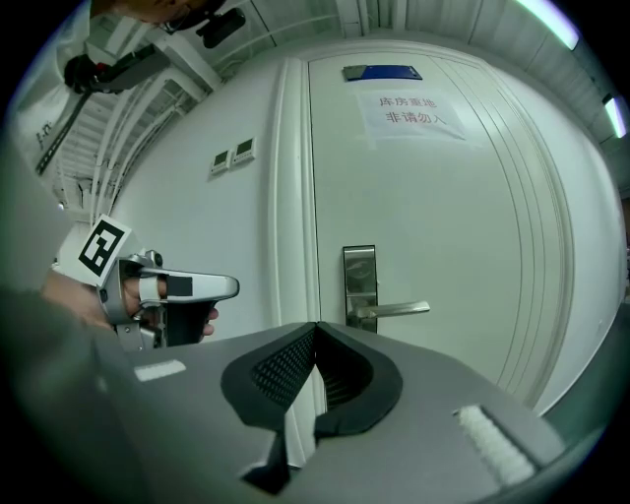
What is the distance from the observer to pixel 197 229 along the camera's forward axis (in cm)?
45.6

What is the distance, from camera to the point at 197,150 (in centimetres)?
50.3

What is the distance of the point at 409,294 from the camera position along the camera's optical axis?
0.279 metres

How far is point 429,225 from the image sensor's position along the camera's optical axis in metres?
0.272

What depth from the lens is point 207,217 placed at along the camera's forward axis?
0.442 metres

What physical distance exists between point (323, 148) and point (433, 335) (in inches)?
20.80

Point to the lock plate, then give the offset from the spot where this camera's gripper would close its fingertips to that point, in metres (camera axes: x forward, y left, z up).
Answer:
(359, 272), offset (0.198, -0.097, 0.008)

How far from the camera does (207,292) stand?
0.434 ft

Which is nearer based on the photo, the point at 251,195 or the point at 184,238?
the point at 251,195

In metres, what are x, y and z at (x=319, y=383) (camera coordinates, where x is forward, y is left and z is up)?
(0.318, -0.007, -0.354)

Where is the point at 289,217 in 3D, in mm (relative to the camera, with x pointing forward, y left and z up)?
(349, 65, 81)

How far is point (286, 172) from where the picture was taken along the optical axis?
35.3cm

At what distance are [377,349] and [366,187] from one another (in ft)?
1.069

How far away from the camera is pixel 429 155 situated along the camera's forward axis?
270 millimetres

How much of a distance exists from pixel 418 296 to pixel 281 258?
12.50 inches

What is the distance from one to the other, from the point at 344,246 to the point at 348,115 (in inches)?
14.68

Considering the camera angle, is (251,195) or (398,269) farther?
(251,195)
